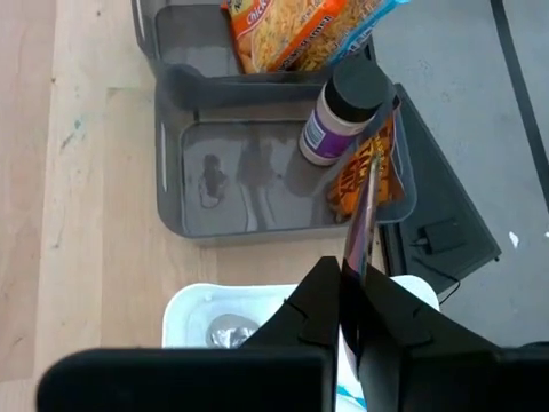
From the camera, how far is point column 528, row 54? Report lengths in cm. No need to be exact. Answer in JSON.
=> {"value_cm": 159}
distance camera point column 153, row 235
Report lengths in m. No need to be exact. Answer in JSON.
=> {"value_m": 0.33}
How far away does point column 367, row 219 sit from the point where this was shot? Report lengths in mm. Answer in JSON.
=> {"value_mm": 88}
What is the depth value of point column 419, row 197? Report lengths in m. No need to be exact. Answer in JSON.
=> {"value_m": 0.78}
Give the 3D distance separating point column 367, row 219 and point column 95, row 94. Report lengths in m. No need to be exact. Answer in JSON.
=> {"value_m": 0.35}
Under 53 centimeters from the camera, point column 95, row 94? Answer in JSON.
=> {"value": true}
